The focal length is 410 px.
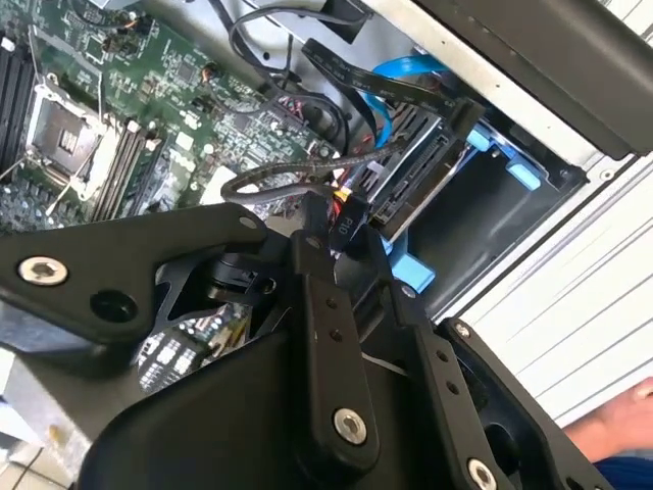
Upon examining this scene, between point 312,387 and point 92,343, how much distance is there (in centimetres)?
3.7

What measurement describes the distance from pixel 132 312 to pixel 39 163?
41.5 cm

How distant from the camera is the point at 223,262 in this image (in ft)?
0.35

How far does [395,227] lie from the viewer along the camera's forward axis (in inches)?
8.57

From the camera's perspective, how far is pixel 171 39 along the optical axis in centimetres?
32.2

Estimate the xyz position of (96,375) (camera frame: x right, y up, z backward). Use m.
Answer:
(-0.039, -0.023, -0.069)

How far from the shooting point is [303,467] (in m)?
0.06

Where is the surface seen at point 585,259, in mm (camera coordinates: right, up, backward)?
(235, -15, -362)

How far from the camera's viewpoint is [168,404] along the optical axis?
0.06 meters

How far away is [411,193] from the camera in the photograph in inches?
8.21

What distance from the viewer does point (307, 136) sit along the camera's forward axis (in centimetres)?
33.5

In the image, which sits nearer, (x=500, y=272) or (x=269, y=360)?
(x=269, y=360)

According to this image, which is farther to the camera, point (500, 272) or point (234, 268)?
point (500, 272)

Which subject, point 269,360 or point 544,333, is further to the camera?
point 544,333

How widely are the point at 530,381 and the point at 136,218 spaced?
1.503 feet

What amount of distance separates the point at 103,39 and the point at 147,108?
61mm

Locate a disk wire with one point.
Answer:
[346, 218]

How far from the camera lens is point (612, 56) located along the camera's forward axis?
0.501ft
